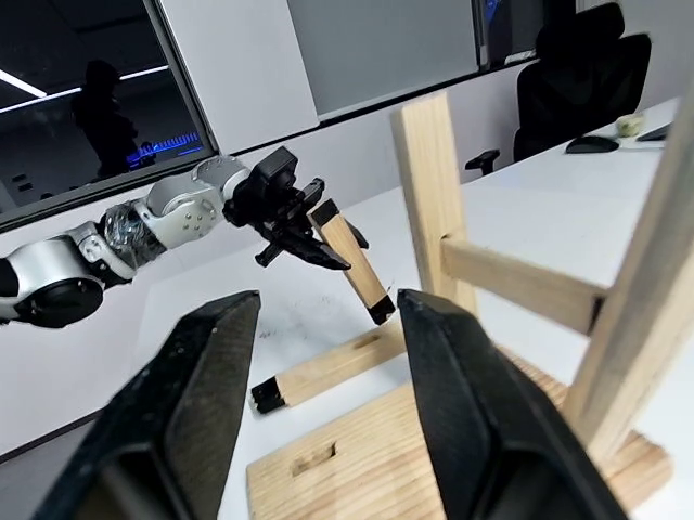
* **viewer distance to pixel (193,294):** 63.9cm
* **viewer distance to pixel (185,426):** 6.0cm
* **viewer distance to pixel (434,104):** 19.6cm
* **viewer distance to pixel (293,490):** 22.1cm
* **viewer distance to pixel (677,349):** 11.8cm
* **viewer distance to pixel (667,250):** 9.7cm
